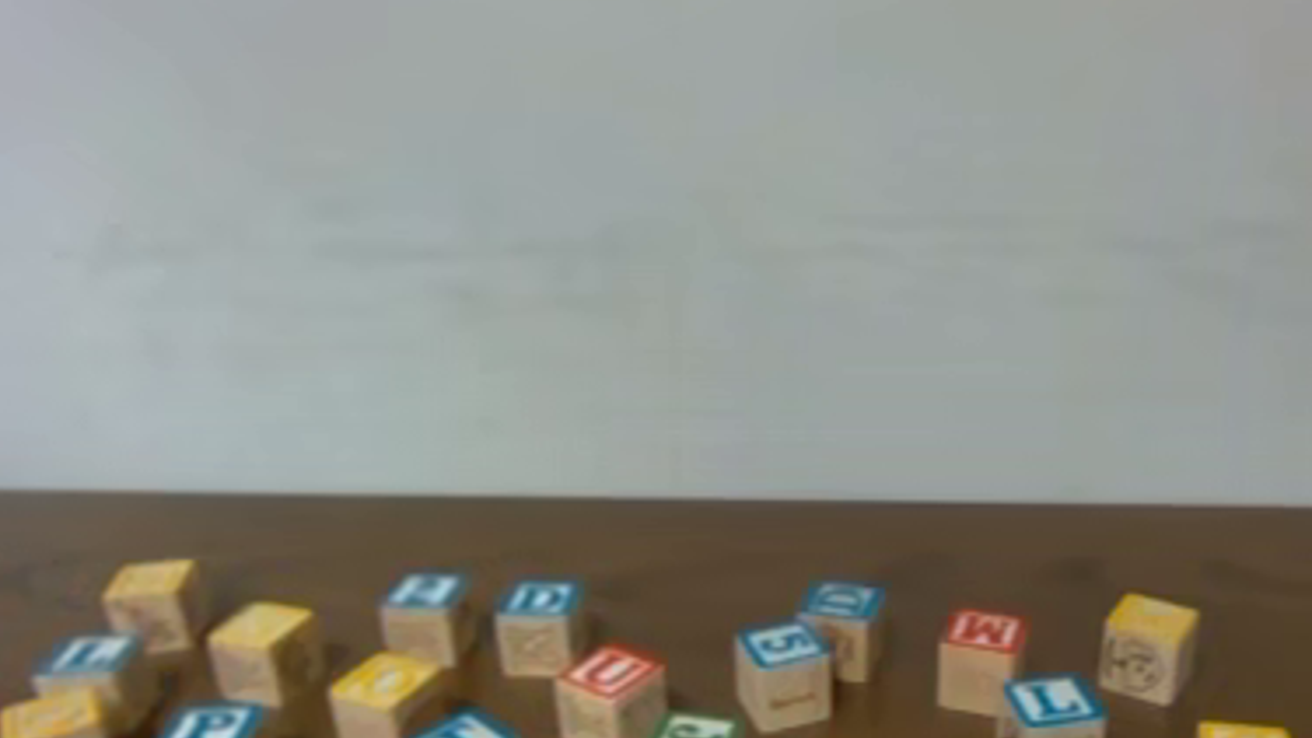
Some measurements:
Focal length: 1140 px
I'd like to know the width of the yellow-faced cube located at column 1152, row 624.
3.8 cm
